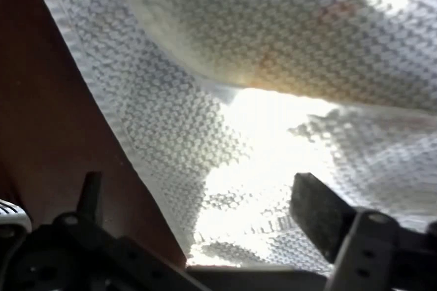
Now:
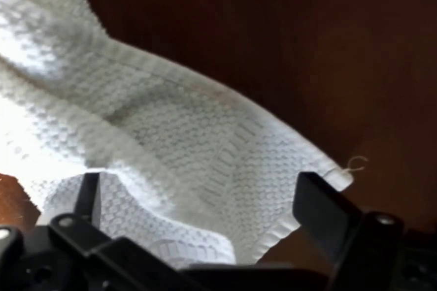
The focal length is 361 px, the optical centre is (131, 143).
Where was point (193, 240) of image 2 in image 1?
out of view
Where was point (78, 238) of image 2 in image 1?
on the gripper
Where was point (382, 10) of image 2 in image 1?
out of view
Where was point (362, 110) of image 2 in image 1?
out of view
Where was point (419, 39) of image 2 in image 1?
out of view
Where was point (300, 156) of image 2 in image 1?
out of view
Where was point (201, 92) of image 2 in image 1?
out of view
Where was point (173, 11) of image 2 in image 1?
out of view
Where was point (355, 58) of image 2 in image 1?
out of view
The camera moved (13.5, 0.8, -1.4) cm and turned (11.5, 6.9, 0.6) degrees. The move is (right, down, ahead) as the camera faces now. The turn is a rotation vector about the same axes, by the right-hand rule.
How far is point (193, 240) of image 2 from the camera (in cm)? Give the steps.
Match in image 1: out of view, so can't triangulate
Depth: about 19.4 cm
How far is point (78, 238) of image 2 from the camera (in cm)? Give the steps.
Match in image 1: it moves with the camera, so can't triangulate
Depth: about 10.6 cm
